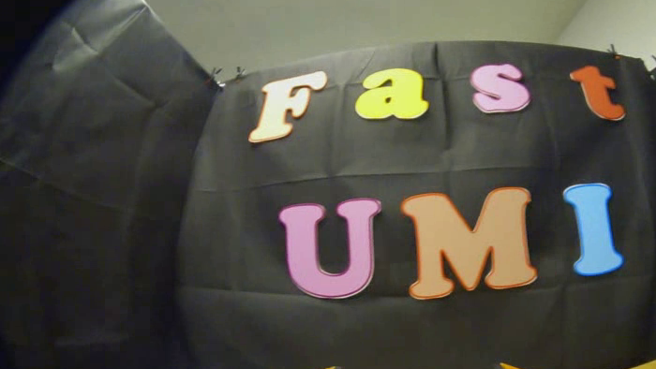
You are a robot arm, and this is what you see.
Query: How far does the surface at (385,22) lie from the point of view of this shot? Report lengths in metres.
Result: about 1.948 metres
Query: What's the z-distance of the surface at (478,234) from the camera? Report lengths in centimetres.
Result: about 64.9 centimetres
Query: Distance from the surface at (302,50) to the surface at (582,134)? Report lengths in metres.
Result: about 2.236 metres
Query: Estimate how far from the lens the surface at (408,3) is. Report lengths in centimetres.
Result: about 172.5 centimetres
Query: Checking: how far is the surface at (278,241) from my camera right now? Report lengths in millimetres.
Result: about 856 millimetres
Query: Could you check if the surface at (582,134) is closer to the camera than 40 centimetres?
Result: no
